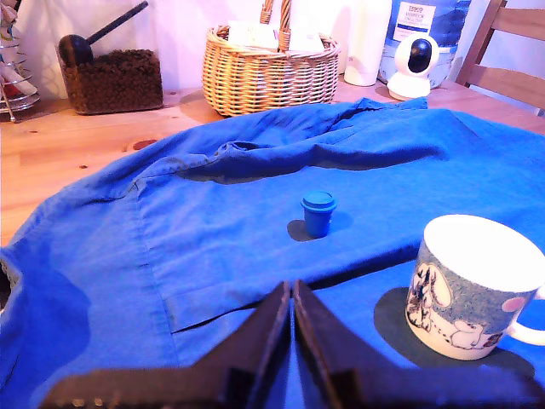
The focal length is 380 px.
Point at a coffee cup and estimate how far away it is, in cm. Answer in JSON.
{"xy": [477, 290], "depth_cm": 24.7}
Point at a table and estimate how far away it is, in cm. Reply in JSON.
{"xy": [212, 247], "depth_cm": 37.0}
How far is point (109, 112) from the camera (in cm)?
62.3
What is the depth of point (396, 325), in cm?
30.9
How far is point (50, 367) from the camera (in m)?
0.262
